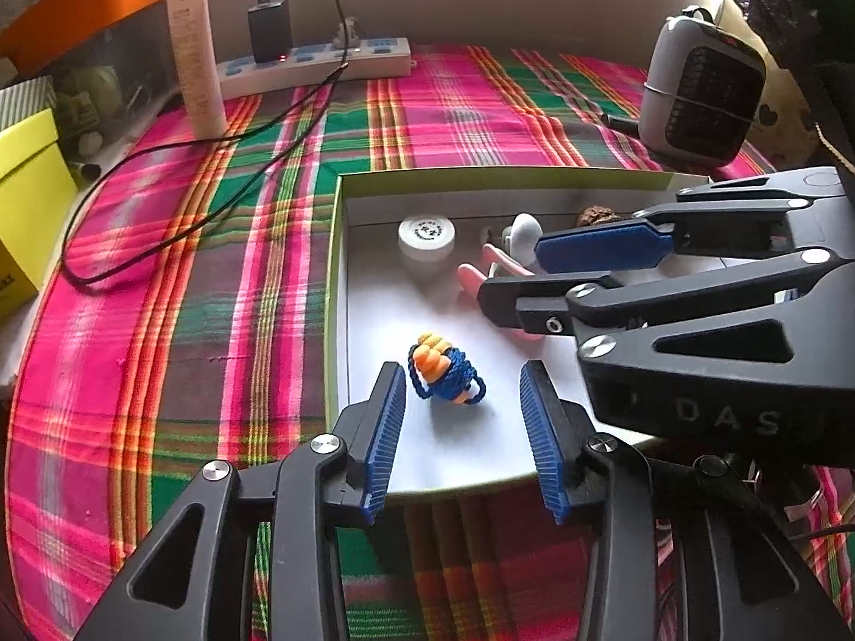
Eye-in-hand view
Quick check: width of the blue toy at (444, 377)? 2.6 centimetres
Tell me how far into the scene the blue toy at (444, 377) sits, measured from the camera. 13.1 centimetres
